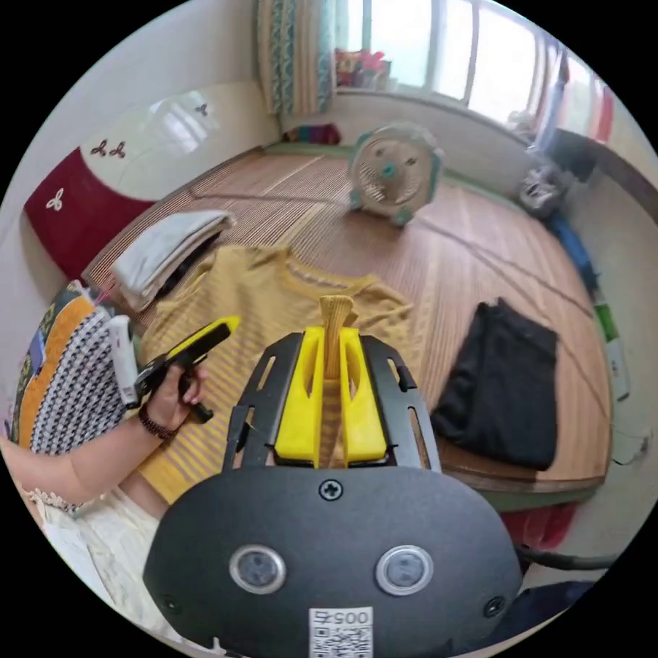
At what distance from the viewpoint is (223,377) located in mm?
354

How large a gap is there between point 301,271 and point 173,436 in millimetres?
458

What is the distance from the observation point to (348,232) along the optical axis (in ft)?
1.93

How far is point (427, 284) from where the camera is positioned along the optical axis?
483 mm

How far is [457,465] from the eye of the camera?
0.910 ft

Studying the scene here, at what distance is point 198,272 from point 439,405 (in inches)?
25.16

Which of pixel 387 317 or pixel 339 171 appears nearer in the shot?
pixel 387 317

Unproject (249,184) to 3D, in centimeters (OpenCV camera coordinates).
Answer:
(-40.6, -72.4, 84.5)

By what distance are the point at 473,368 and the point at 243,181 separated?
1.26 m

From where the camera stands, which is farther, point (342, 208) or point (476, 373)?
point (342, 208)

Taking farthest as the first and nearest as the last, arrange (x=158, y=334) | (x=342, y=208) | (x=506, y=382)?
(x=342, y=208) → (x=158, y=334) → (x=506, y=382)

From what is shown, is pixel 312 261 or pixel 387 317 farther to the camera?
pixel 312 261

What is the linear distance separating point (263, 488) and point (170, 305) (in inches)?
21.59

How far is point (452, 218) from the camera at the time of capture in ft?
2.19

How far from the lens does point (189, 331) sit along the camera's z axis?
0.39 metres

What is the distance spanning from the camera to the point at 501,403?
28.8 cm

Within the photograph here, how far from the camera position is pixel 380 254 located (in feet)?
1.77

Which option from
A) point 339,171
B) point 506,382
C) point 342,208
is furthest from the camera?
point 339,171

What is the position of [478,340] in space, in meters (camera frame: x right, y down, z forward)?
(0.323, 0.023, 0.371)

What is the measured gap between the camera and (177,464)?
0.24 meters

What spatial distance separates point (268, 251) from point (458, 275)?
53.0 centimetres

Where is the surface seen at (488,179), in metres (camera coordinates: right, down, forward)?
(1.155, -1.117, 0.980)

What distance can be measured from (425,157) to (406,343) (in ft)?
1.80
